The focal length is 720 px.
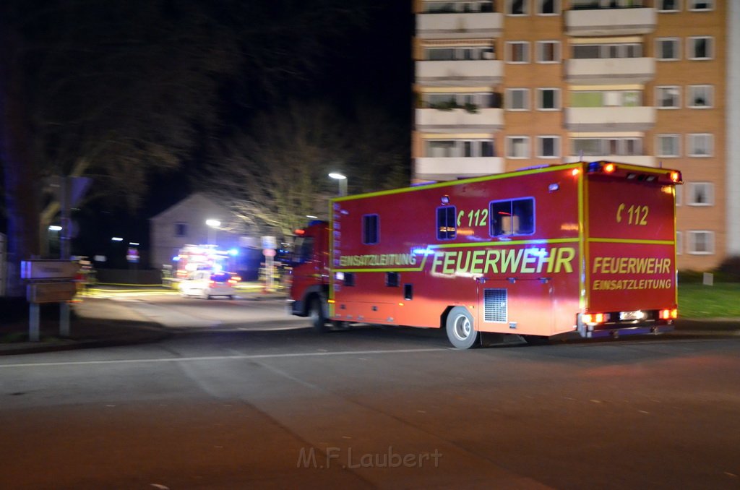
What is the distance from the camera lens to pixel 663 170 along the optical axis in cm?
1323

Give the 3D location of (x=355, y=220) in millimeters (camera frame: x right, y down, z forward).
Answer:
(-330, -567, 16938)

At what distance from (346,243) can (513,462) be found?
11290 mm

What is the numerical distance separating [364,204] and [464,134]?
2732 cm

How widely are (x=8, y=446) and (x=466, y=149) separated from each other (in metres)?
38.0

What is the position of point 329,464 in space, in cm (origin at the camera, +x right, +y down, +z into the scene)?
(-35, 188, 621)

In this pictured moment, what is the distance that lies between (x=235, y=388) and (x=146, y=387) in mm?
1261

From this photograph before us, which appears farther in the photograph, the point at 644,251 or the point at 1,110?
the point at 1,110

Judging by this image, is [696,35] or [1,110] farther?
[696,35]

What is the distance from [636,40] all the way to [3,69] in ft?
117

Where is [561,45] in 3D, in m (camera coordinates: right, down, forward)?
(11.32, -11.83, 42.84)

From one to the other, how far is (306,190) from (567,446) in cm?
3525

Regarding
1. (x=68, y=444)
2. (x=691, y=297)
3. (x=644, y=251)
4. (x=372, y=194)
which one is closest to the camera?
(x=68, y=444)

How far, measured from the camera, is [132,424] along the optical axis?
772cm

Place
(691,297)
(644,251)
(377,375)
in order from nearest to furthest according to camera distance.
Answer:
(377,375) → (644,251) → (691,297)

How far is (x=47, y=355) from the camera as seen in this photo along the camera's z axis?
13555mm

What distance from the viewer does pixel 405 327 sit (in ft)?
64.2

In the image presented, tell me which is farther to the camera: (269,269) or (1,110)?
(269,269)

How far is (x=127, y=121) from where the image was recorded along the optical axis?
19656 millimetres

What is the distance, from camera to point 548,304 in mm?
12586

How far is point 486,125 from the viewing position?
1661 inches

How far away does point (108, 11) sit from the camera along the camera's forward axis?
1519 centimetres

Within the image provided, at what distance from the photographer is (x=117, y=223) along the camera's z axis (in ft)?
253
